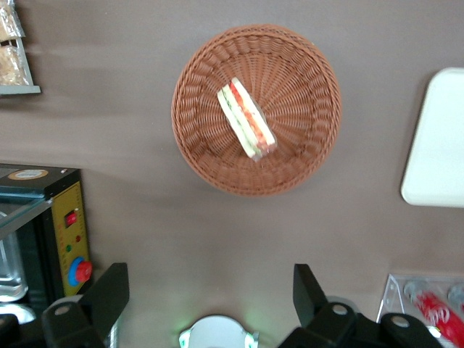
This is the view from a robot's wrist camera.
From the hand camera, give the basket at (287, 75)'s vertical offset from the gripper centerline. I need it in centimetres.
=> 17.7cm up
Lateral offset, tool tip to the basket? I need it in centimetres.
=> 11.1cm right
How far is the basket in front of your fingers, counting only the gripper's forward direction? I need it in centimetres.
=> 37.7cm
